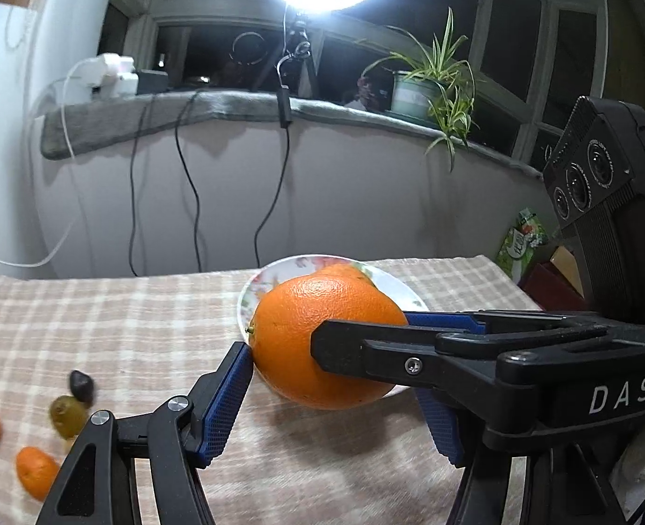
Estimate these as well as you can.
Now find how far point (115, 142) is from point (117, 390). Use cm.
Roughly 35.7 centimeters.
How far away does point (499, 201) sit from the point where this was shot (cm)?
About 68.2 centimeters.
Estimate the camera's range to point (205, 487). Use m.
0.126 meters or so.
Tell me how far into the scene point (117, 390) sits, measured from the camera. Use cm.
Somewhere near 16.4 centimeters.
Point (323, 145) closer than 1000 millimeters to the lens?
Yes.
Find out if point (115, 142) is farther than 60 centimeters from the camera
No.
